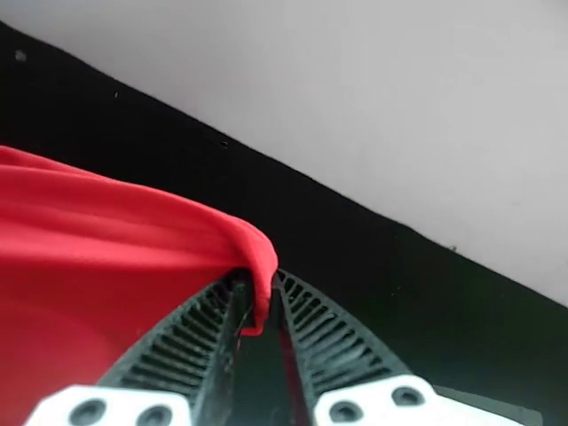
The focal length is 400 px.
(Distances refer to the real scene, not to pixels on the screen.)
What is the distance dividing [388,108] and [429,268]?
14.9cm

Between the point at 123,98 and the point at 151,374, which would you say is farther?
the point at 123,98

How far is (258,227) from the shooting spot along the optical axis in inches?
13.07

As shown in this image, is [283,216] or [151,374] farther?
[283,216]

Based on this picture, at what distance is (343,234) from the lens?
352 mm

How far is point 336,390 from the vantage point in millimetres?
81

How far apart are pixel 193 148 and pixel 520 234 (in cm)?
28.9

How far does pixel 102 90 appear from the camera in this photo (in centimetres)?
35.2

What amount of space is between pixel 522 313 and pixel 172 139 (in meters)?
0.349

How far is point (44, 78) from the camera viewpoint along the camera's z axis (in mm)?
342

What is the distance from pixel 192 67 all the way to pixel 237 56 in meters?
0.044

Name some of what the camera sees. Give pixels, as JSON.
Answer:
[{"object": "red shirt", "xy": [97, 266]}]

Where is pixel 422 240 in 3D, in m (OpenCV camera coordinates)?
(0.132, 0.031, 0.373)

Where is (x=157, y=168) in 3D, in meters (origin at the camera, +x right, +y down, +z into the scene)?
(-0.101, -0.032, 0.332)

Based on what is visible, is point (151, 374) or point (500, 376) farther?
point (500, 376)

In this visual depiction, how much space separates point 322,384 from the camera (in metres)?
0.083

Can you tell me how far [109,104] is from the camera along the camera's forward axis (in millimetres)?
348

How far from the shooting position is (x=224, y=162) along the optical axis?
13.87 inches
